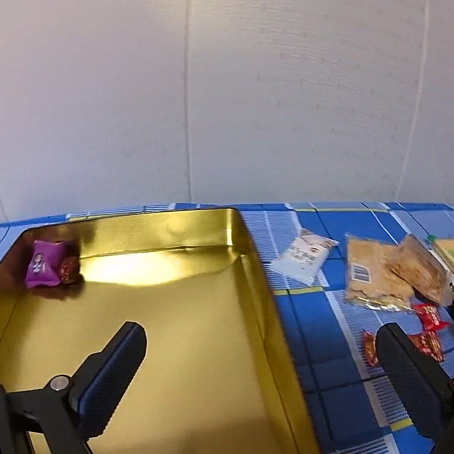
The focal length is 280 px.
**Question:** Would pushing the white pouch to the left, as seen from the camera, move it toward the purple candy at <43, 270>?
Options: no | yes
**Answer:** yes

**Question:** If the gripper were directly over the purple candy at <43, 270> but should be over the white pouch, which way should it shift to correct the error, left or right?
Options: right | left
**Answer:** right

